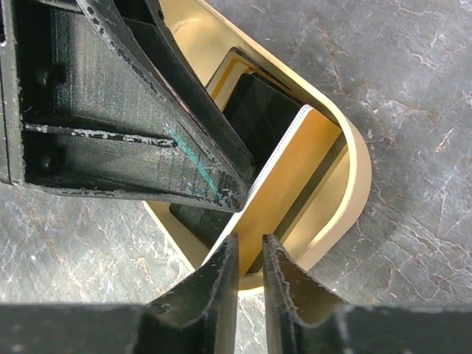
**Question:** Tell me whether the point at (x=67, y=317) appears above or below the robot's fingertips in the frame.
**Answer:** below

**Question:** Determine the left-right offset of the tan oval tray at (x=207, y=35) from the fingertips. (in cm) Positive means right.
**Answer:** -2.8

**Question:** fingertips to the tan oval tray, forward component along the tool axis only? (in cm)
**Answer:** 14.5

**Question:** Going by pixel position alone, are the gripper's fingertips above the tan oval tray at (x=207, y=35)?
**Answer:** no

